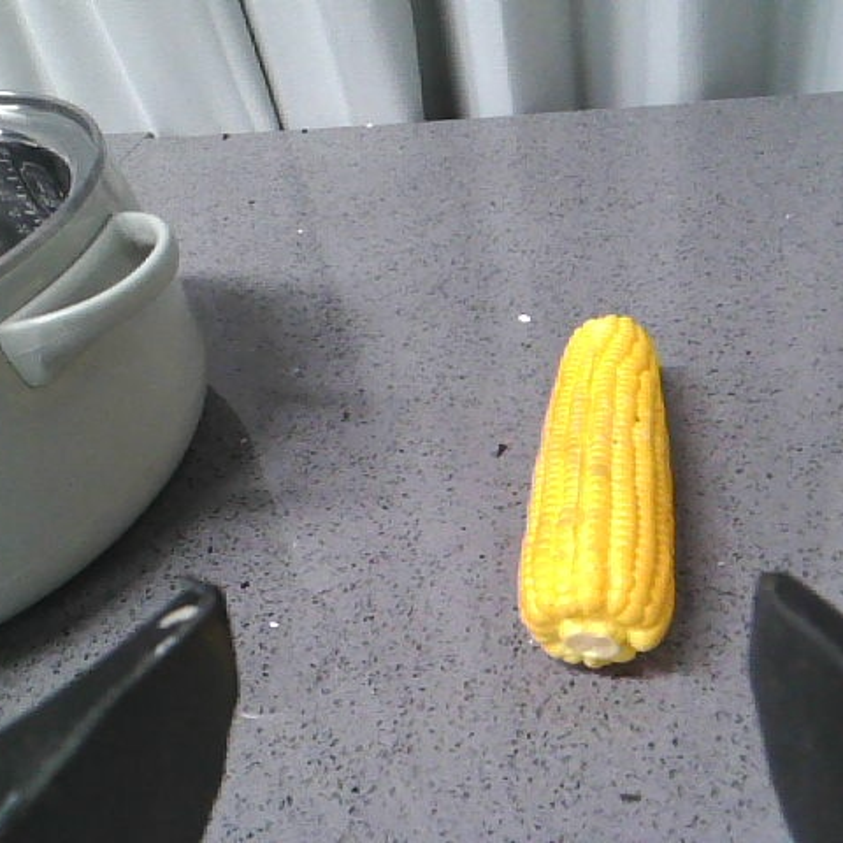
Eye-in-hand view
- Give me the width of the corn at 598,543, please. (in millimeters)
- Close to 49 millimeters.
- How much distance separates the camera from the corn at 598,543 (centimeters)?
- Maybe 27.5 centimeters.
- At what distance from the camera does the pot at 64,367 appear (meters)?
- 0.294 meters.
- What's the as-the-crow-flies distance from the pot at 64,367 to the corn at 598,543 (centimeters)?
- Estimated: 18.9 centimeters.
